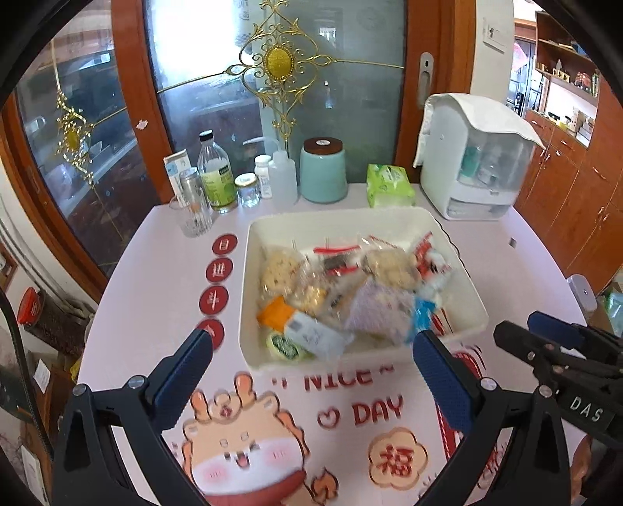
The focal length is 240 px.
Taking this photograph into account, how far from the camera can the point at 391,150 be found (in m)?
0.586

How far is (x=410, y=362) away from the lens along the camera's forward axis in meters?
0.305

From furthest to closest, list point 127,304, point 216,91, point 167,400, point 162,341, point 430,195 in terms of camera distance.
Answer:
1. point 430,195
2. point 216,91
3. point 127,304
4. point 162,341
5. point 167,400

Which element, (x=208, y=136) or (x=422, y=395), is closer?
(x=422, y=395)

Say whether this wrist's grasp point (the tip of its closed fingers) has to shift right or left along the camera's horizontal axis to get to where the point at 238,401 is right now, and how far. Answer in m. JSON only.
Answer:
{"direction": "left", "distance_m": 0.098}

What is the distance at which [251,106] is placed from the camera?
46.3cm

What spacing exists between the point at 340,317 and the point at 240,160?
1.560 ft

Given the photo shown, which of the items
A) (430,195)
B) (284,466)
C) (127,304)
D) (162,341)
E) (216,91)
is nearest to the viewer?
(284,466)

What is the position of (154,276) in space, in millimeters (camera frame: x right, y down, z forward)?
(-327, 27, 429)

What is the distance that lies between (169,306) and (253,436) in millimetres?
269

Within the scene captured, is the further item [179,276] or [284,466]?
[179,276]

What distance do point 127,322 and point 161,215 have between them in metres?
0.340

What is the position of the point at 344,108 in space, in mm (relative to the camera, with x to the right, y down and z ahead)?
(85, -379, 492)

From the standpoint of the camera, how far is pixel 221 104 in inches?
17.55

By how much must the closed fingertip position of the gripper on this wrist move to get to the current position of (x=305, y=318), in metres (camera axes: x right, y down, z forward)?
(-0.005, 0.039, 0.183)

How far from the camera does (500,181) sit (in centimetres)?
40.5

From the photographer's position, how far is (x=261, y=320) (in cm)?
32.7

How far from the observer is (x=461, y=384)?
2.52 inches

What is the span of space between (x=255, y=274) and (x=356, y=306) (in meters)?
0.157

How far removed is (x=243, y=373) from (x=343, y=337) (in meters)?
0.151

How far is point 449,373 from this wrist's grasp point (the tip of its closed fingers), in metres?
0.079

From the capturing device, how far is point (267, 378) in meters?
0.302

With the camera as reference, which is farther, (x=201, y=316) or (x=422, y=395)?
(x=201, y=316)

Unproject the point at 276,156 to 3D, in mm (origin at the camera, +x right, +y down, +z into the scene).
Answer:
(-72, -230, 475)

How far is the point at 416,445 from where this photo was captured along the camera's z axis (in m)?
0.224

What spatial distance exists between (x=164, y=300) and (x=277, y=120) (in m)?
0.473

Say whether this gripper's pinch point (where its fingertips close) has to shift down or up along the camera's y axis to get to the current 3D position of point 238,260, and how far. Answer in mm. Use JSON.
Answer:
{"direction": "up", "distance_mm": 40}
